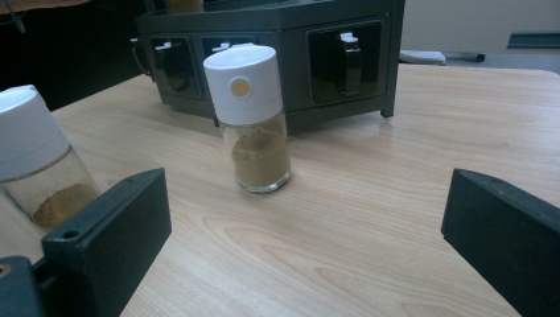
### What's the depth to the white-capped spice bottle near (252, 119)? Round it.
Approximately 24 centimeters.

### Which is at less depth: the spot at pixel (230, 239) or the spot at pixel (531, 74)?
The spot at pixel (230, 239).

### Between the rack near (278, 40) and the spot at pixel (275, 108), which is further from where the shot was taken?
The rack near (278, 40).

### Straight-line distance, the white-capped spice bottle near (252, 119) to the spot at pixel (531, 74)? Round it.
Approximately 47 centimeters.

### I need to know if the spot at pixel (299, 145) is closer than 80 centimeters to the camera. Answer yes or no.
Yes.

### Compute the depth of the spot at pixel (49, 119) in camera coordinates. Round it.
Approximately 23 centimeters.

